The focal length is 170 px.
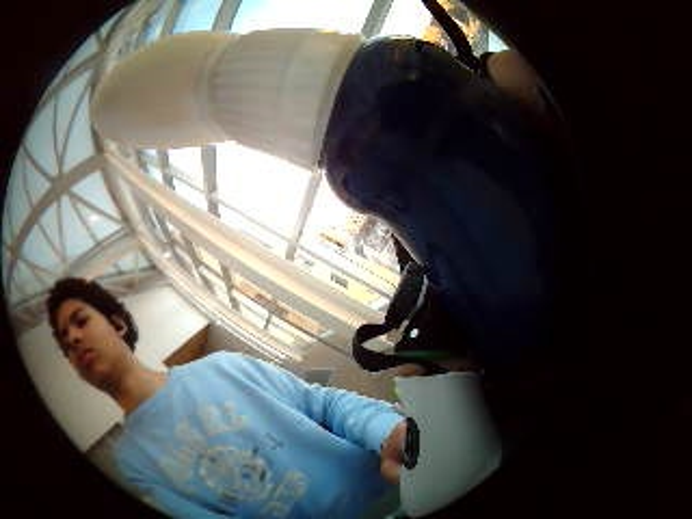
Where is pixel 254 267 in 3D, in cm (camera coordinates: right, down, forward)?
(-43.2, 15.7, 133.7)

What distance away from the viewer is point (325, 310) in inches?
48.26

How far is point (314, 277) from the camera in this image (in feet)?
4.52

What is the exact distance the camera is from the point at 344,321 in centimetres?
120.0

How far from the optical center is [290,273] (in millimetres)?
1415

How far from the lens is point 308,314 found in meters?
1.31

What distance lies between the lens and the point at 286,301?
52.79 inches

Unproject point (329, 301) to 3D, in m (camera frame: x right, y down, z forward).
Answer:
(0.189, 0.443, 1.336)

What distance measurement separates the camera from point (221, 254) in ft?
4.62

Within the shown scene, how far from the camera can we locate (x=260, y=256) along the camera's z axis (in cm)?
146.4

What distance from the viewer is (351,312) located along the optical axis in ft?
4.28

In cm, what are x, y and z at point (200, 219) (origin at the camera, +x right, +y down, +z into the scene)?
(-108.4, -29.1, 151.0)
